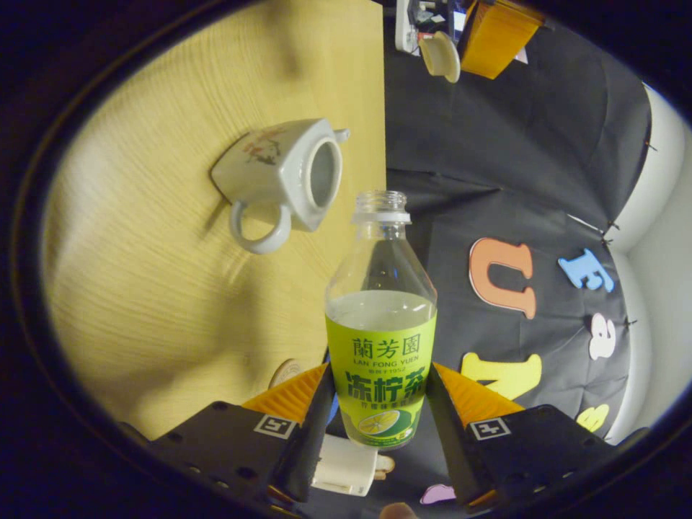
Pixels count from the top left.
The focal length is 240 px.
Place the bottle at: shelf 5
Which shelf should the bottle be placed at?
Shelf 5
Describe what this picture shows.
A gripper holds a clear plastic bottle with a green label, near a white teapot on a light wooden surface, with colourful letters on a black background.
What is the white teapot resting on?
A light wooden surface
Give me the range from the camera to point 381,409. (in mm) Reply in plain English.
From the lens, point 381,409 is about 100 millimetres away.
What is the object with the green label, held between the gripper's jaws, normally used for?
It is normally used to hold a drink.
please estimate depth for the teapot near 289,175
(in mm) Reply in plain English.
In this image, the depth of the teapot near 289,175 is roughly 106 millimetres.
